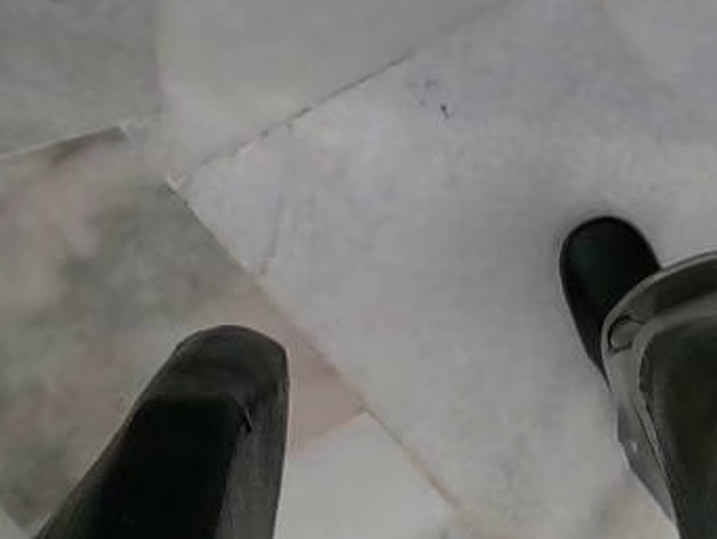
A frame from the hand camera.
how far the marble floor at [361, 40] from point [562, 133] Going straight from the marble floor at [361, 40] to point [562, 133] covers 16.0 centimetres.
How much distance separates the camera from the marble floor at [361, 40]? Looking through the camera, the marble floor at [361, 40] is about 62.1 centimetres away.
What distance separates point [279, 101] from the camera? In this image, the depth of point [279, 101] is roughly 63.6 centimetres.
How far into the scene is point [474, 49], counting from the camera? The z-distance from the camera to point [474, 49] is 60.7 centimetres.
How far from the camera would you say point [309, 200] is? Along the camera's viewing axis, point [309, 200] is 63.9 centimetres out.
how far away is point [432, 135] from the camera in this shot The depth of point [432, 135] is 61.9 centimetres.
